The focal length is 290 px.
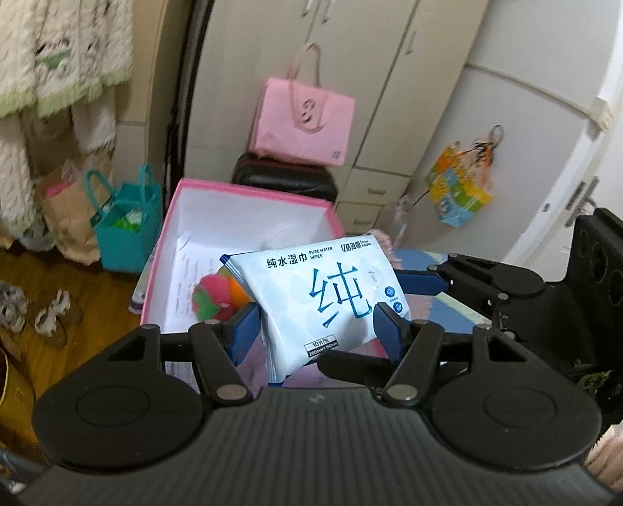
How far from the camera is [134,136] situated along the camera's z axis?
94.2 cm

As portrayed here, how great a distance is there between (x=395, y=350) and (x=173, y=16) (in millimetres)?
1221

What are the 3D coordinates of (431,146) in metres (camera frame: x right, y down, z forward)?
(0.554, -0.445, 1.258)

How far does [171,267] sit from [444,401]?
355 millimetres

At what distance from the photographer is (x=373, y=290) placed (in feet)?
0.62

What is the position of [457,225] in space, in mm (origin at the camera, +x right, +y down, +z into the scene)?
(551, -59, 1031)

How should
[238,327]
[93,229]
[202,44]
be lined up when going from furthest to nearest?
[93,229]
[202,44]
[238,327]

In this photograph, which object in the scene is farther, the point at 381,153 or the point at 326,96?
the point at 381,153

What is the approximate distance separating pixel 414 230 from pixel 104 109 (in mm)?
1438

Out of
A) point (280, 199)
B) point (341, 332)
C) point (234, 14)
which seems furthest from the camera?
point (234, 14)

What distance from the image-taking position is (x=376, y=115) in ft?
3.55

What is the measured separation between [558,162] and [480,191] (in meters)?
0.32

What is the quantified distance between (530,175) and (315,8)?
90.6cm

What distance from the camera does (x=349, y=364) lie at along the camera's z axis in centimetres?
13.5

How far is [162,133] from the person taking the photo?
106.5 centimetres

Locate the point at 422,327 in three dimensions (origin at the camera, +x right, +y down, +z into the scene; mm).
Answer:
(41, 33, 103)

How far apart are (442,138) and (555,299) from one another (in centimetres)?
124.3

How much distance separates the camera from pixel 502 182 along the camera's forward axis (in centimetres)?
87.5

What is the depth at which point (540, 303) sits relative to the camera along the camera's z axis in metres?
0.14

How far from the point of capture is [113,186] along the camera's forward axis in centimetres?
88.2

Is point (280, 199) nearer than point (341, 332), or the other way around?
point (341, 332)

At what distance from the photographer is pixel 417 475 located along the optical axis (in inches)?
1.34

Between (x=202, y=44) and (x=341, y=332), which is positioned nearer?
(x=341, y=332)
